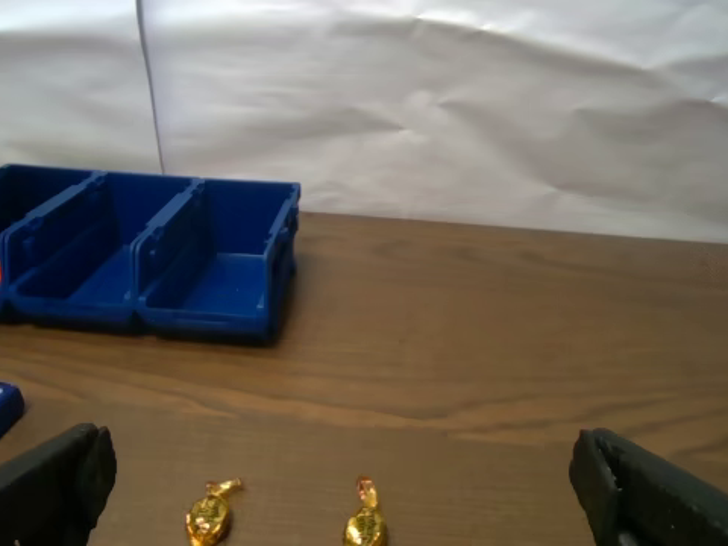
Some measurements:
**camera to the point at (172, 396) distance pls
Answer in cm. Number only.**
33.0

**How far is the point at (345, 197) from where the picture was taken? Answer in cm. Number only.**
59.4

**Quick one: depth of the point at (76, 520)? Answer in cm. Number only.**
8.1

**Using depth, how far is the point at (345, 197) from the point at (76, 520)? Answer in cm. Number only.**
53.0

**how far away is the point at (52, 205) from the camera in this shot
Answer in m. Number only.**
0.395

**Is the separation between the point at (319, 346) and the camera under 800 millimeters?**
Yes.

